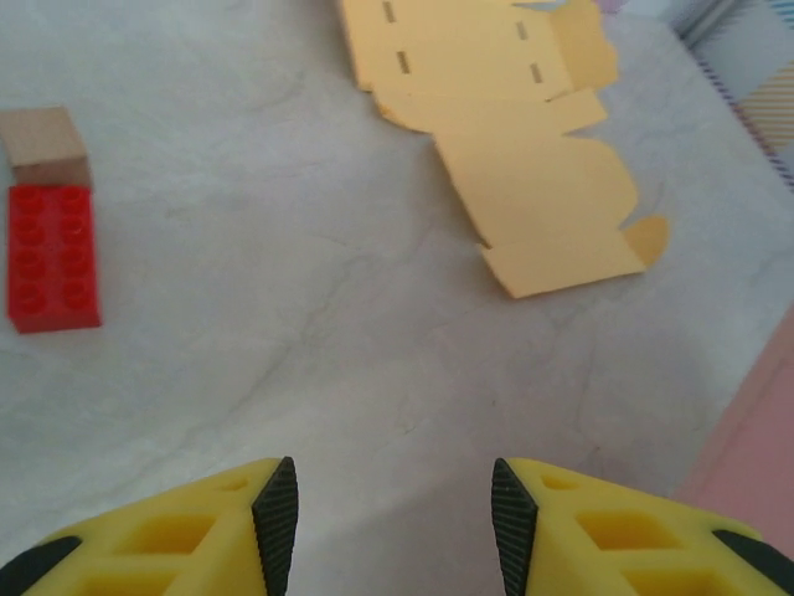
**If the gripper needs to reach the red brick @ <52, 255>, does it go left or right from the camera's viewpoint?
A) left
B) right**
A) left

**If this photo were flipped left to right, which half would the tan block @ <45, 143> appear in, left or right?
A) left
B) right**
B) right

